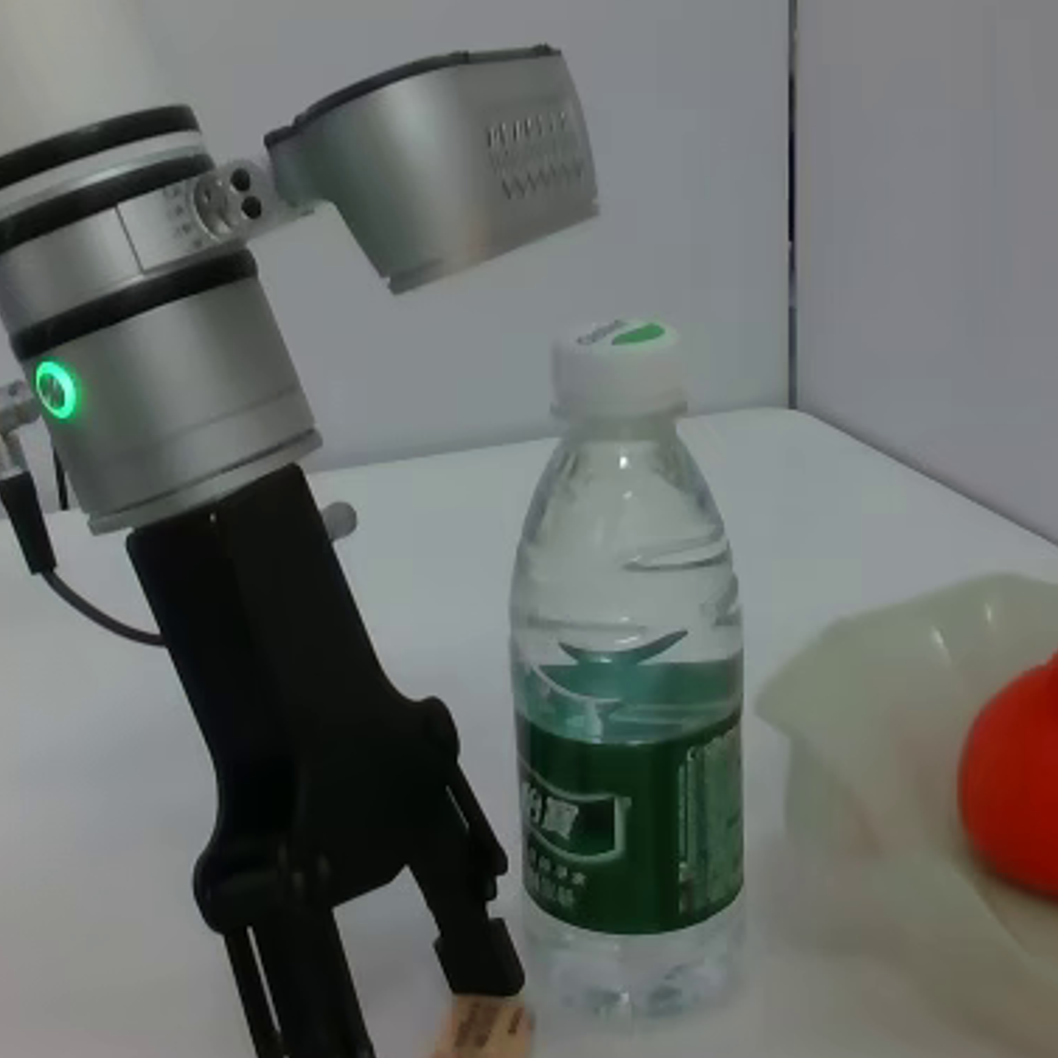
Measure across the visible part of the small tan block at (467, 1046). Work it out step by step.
True span ≈ 2.3 cm
Edge pixels: (433, 1046), (529, 1046)
Apparent span = 529 - 433 = 96 px
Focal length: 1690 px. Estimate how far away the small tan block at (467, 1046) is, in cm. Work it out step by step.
Distance from the camera = focal length · true span / apparent span = 1690 · 2.3 / 96 = 40.5 cm
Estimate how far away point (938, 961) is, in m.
0.448
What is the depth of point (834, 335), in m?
0.911
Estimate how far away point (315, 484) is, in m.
0.866
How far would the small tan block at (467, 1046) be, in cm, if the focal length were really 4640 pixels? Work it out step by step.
Distance from the camera = focal length · true span / apparent span = 4640 · 2.3 / 96 = 111.2 cm
